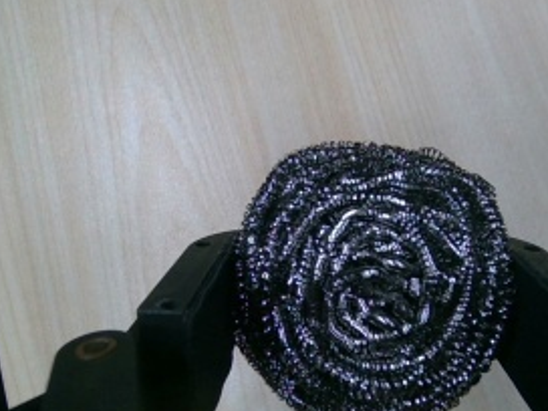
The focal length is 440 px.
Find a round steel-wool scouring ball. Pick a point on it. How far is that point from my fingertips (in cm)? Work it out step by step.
Where the fingertips would meet: pixel (352, 254), depth ~ 11.2 cm
Round steel-wool scouring ball: pixel (373, 246), depth ~ 6.5 cm
Ahead = object depth - fingertip depth = 6.5 - 11.2 = -4.7 cm
Right of the fingertips ~ -0.1 cm
Down from the fingertips ~ -0.4 cm
Distance = sqrt(ahead**2 + right**2 + down**2) = sqrt((-4.7)**2 + (-0.1)**2 + (-0.4)**2) = 4.7 cm
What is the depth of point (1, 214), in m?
0.150
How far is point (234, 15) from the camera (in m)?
0.152
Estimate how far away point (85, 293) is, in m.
0.146
